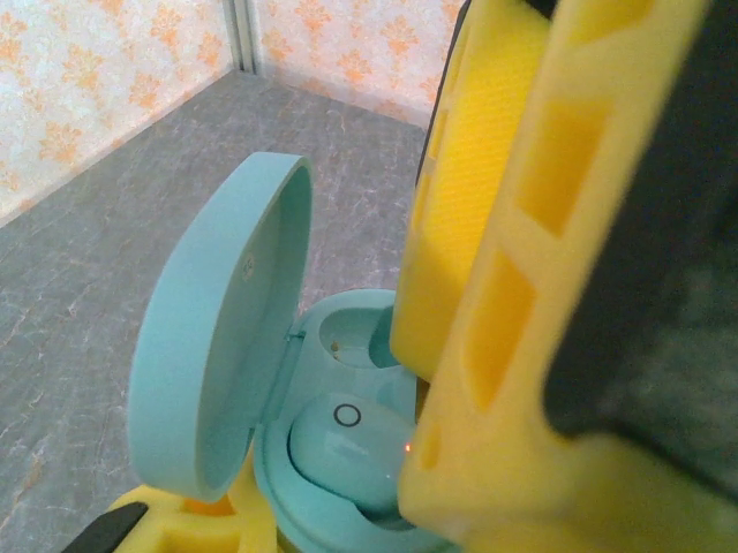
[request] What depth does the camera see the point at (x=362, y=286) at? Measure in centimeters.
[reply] 47.6
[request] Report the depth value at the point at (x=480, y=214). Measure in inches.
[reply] 2.7
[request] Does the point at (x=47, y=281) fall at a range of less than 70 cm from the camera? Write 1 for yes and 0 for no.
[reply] 1
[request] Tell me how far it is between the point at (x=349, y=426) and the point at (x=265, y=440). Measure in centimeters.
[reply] 1.4
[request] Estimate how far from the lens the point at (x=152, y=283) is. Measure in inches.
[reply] 18.3
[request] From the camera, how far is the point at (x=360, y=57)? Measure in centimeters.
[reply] 69.4
